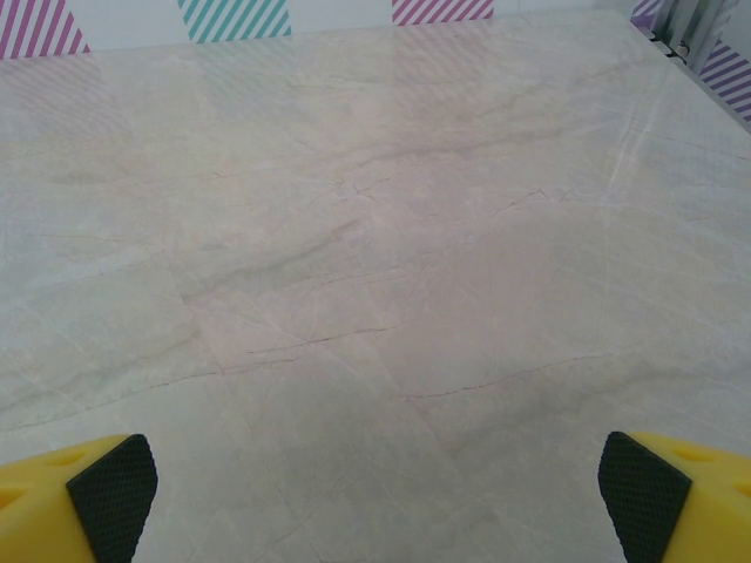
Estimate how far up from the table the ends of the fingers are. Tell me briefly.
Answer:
The drop is 7 cm.
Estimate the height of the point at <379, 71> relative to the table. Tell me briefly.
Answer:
Its height is 0 cm.
